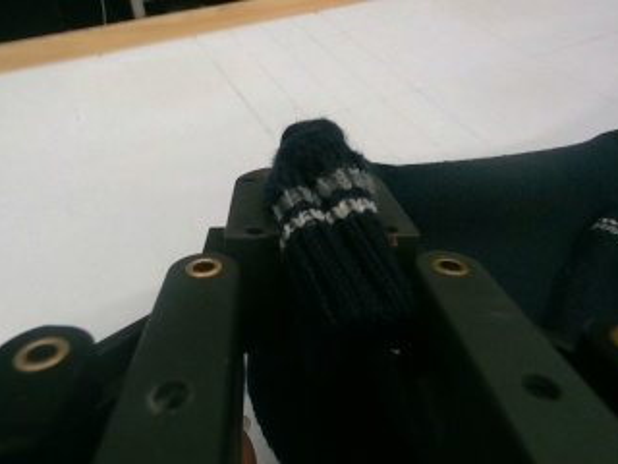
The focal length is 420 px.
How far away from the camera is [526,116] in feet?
0.974

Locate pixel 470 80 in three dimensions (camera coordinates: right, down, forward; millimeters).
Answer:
(122, -115, 325)

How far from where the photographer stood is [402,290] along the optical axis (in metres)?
0.079

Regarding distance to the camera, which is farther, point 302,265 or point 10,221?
point 10,221

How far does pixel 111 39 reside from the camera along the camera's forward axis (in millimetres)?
374

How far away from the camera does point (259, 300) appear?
90 mm

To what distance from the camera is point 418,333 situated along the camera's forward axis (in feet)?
0.260

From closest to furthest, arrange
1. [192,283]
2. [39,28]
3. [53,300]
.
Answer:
[192,283] → [53,300] → [39,28]

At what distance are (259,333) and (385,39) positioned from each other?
1.113 ft

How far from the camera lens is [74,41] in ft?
1.214

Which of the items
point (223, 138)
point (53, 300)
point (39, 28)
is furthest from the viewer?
point (39, 28)

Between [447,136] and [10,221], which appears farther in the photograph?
[447,136]

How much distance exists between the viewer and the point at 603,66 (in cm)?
34.9

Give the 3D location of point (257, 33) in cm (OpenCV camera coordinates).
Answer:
(-4.5, -17.2, 36.0)

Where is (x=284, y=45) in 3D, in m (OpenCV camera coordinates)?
(-0.021, -0.156, 0.348)

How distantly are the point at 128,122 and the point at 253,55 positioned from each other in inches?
4.84

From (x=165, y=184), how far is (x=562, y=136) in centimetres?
25.5

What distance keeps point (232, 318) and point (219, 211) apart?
0.528 ft

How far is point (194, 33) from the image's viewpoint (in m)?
0.387

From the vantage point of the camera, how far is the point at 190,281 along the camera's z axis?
2.92 inches

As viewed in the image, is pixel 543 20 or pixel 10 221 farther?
pixel 543 20

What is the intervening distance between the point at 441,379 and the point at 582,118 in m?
0.300

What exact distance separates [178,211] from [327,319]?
16.2cm
